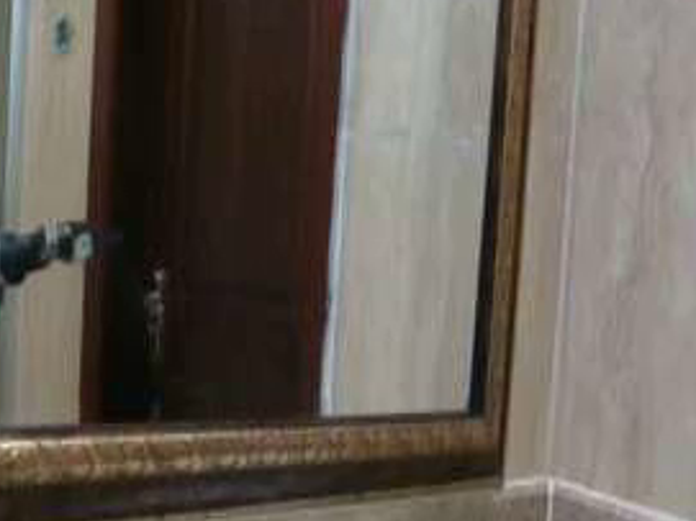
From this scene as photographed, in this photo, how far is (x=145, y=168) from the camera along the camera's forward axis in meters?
1.589

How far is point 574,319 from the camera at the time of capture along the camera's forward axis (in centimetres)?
86.9

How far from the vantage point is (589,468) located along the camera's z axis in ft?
2.754

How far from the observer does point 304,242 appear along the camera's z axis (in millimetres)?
1180

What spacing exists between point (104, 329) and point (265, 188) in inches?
21.06

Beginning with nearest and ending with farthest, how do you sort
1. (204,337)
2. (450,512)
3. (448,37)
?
(450,512) → (448,37) → (204,337)

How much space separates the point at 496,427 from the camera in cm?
78.1

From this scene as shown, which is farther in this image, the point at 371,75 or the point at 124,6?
the point at 124,6

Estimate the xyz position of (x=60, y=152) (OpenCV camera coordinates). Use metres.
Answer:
(-0.635, -0.179, 1.817)

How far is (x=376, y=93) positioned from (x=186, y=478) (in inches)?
23.74

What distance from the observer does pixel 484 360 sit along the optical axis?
786 millimetres

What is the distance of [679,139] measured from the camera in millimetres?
805

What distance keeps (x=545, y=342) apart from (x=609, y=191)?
125 mm

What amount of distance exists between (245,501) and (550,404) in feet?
1.256

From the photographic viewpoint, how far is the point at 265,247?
1275 mm

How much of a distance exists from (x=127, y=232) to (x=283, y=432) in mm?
1074

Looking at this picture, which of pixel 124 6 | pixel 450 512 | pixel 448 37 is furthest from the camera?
pixel 124 6

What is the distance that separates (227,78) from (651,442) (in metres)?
0.838

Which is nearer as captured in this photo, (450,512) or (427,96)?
(450,512)

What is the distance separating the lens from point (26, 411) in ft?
6.204

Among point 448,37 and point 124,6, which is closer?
point 448,37

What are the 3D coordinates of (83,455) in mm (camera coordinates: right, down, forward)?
(-168, 93, 516)

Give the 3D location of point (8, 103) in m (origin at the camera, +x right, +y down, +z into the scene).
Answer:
(-0.819, -0.285, 1.984)
